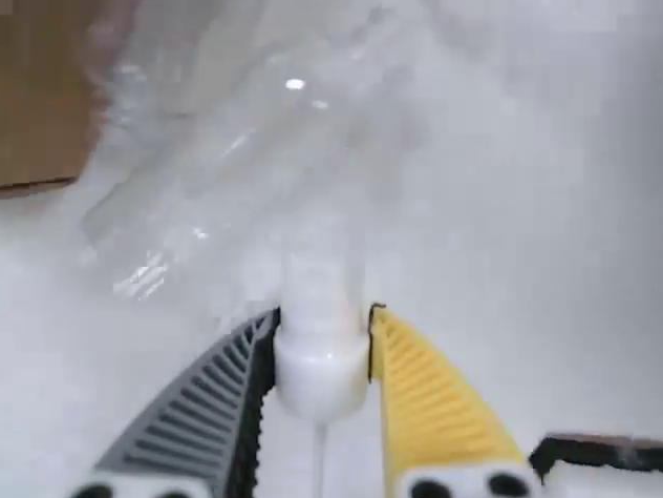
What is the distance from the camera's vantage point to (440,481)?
0.076 meters

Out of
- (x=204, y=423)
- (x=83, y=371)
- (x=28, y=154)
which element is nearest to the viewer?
(x=204, y=423)

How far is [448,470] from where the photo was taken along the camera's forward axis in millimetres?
79

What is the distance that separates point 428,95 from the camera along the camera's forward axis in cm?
15.7

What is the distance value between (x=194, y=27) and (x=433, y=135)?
0.090 metres

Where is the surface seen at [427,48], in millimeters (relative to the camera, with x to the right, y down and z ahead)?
(31, -65, 154)

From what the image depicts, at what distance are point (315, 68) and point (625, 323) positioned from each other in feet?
0.441

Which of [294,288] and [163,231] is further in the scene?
[163,231]

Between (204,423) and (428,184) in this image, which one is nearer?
(204,423)

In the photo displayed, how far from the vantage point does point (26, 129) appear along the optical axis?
139 millimetres

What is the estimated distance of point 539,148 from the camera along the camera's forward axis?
15.4cm

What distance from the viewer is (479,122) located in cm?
15.6

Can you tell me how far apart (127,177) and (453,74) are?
0.404ft

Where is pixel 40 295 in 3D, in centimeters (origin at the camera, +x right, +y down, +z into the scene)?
(-12.0, 1.9, 19.6)

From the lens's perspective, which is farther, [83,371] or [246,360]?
[83,371]

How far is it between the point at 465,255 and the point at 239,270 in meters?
0.083

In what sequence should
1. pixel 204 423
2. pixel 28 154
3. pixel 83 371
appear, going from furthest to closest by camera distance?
pixel 83 371 > pixel 28 154 > pixel 204 423

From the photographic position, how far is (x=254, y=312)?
18.1 cm

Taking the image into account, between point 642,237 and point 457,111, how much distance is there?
0.237 feet

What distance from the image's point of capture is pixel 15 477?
8.50 inches

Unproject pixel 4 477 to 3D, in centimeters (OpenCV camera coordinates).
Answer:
(-15.1, 10.6, 21.7)

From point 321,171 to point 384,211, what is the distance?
0.026 meters

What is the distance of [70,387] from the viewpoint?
20.1cm
